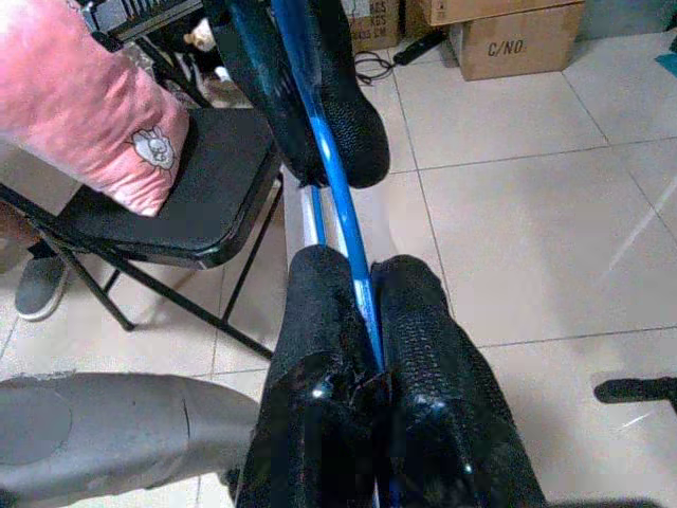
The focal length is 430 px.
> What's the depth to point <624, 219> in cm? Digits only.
99.1
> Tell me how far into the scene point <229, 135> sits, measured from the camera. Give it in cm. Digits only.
82.9
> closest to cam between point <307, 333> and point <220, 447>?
point <307, 333>
